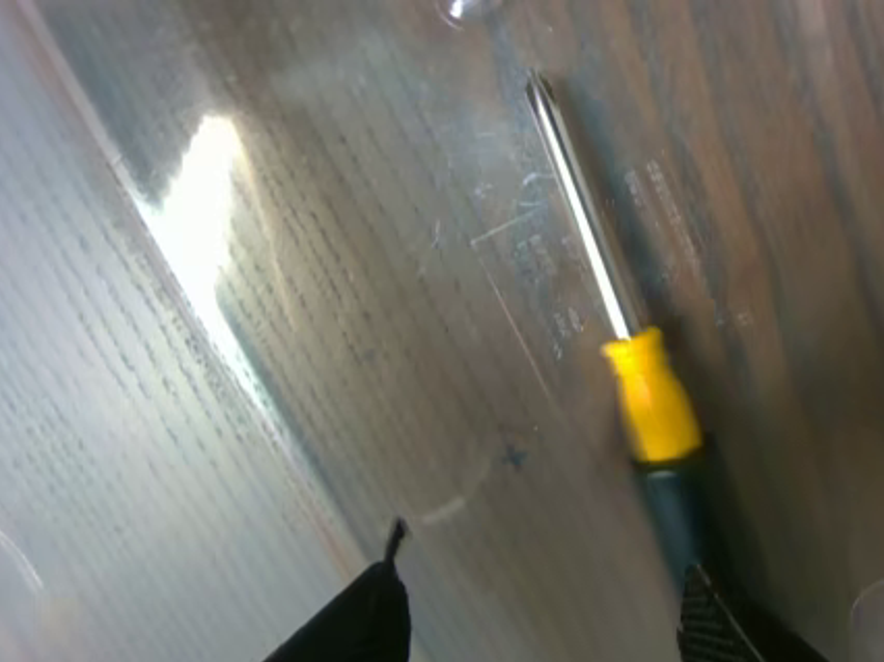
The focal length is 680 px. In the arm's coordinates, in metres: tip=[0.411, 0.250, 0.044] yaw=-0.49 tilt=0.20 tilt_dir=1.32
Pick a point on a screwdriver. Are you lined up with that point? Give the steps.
Screwdriver: pixel (660, 424)
Spot straight below the gripper: (554, 471)
Offset right in the picture ≈ 0.022 m
Offset up in the picture ≈ 0.013 m
Picture right, in the arm's axes = (cos(yaw), sin(yaw)) = (cos(-0.49), sin(-0.49)) = (0.882, -0.471)
Picture up, in the arm's axes = (-sin(yaw), cos(yaw)) = (0.471, 0.882)
Move = offset right × picture right + offset up × picture up = 0.022 × (0.882, -0.471) + 0.013 × (0.471, 0.882) = (0.026, 0.001) m
New position = tip + move = (0.411, 0.250) + (0.026, 0.001) = (0.437, 0.251) m
Length of the move = √(0.026² + 0.001²) = 0.026 m
Lined up (within 0.02 m)? 0.026 ≥ 0.02, so no
